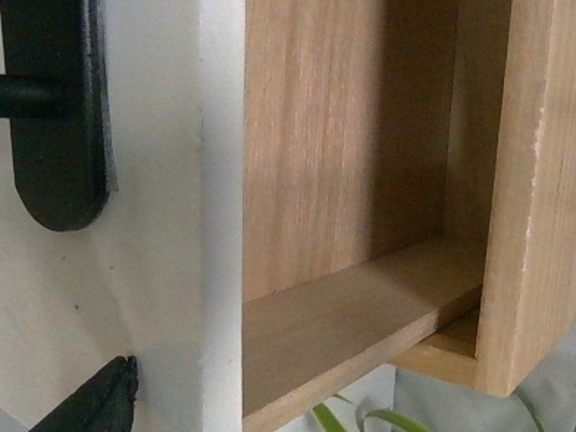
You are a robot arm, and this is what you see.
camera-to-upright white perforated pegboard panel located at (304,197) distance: Not in the image.
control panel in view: No.
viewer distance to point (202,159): 3 inches.
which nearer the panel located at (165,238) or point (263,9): The panel located at (165,238).
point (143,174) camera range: 4 inches.
